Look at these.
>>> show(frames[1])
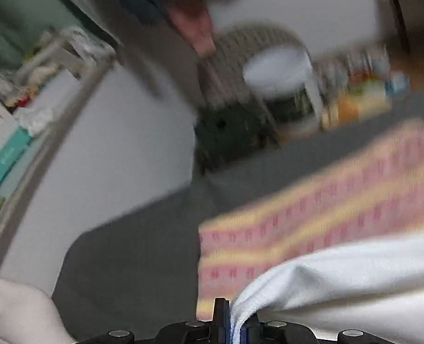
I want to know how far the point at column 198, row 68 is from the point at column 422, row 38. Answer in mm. 1028
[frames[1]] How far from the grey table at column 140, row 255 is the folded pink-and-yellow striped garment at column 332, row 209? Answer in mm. 286
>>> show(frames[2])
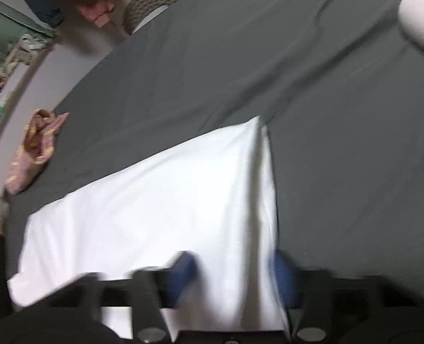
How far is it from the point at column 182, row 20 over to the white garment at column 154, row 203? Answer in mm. 330
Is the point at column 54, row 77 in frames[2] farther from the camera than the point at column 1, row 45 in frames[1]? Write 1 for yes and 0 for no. 1
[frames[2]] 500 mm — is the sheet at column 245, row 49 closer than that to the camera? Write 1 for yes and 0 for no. 1
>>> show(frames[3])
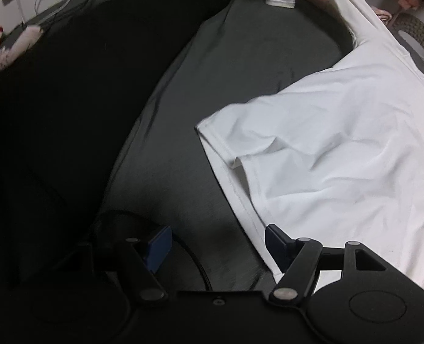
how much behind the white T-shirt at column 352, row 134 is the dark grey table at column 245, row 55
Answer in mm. 50
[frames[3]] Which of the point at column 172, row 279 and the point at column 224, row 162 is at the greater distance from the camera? point at column 224, row 162
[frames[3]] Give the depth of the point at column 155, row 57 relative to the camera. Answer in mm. 281
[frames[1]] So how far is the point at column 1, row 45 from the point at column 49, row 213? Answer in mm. 652
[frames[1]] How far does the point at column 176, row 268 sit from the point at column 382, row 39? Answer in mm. 1452
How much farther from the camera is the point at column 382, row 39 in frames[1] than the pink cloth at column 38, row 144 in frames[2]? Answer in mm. 862
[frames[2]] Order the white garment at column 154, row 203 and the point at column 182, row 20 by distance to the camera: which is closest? white garment at column 154, row 203
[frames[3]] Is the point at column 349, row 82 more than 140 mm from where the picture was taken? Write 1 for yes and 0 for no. 1
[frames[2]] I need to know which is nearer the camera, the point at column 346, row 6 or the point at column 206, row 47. point at column 346, row 6
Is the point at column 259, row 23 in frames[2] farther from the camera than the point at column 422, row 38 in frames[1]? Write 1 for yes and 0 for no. 0
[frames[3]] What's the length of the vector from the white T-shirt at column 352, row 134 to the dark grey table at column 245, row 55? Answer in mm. 193
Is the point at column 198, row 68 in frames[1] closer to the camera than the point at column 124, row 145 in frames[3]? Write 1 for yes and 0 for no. 0
